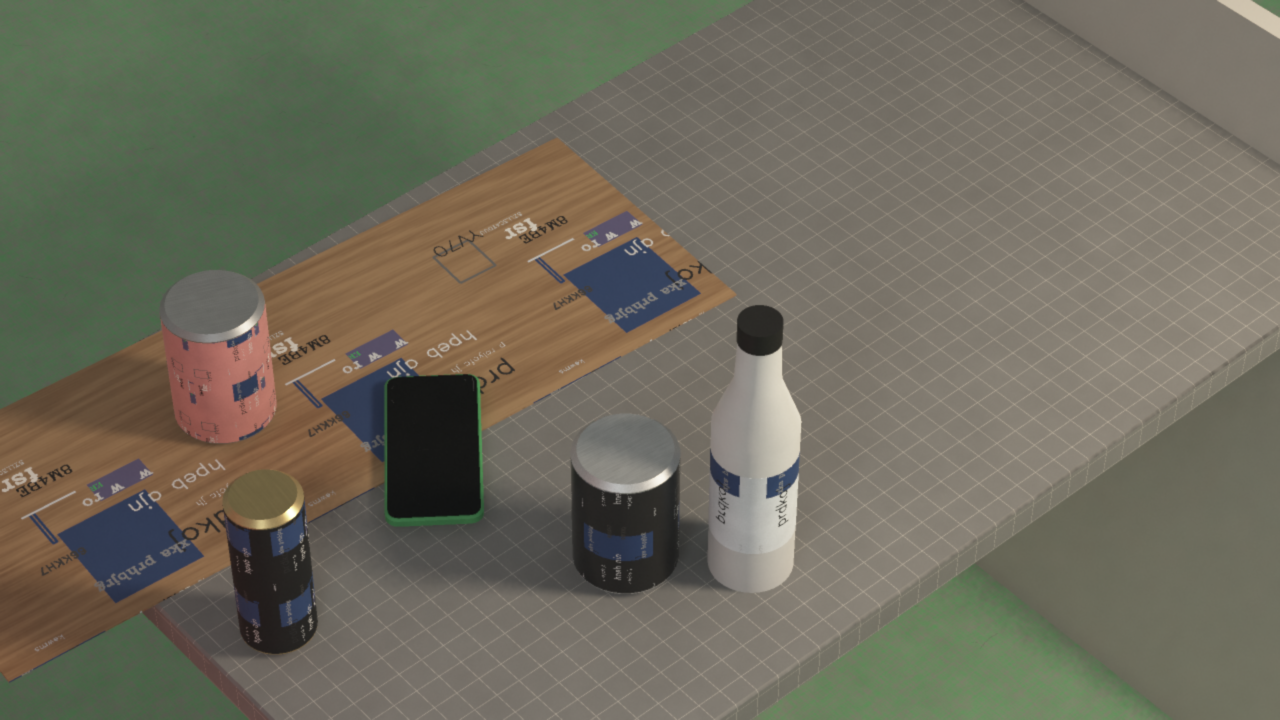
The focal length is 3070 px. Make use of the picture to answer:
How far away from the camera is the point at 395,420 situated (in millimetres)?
2218

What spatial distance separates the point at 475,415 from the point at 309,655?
0.242 meters

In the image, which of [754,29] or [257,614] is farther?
[754,29]

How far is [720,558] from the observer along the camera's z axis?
210.4cm

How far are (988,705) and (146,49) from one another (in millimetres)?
1354

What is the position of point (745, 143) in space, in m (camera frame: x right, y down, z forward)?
(0.084, -0.173, 2.453)

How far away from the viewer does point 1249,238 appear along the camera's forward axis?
237.4 cm

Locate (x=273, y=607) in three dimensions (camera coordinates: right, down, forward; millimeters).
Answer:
(-243, 164, 2035)

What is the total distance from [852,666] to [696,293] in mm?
748

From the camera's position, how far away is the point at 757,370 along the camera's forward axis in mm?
1984

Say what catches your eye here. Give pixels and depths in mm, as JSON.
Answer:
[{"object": "phone", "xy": [433, 450], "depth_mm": 2197}, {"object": "can", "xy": [625, 503], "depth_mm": 2043}]

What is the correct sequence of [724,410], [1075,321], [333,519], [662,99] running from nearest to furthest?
[724,410], [333,519], [1075,321], [662,99]

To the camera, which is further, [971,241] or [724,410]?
[971,241]

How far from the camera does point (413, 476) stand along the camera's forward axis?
217.9 centimetres

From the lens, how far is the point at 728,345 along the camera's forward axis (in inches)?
90.09

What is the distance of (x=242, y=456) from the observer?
2204mm

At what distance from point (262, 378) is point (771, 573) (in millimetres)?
392

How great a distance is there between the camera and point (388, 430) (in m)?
2.211
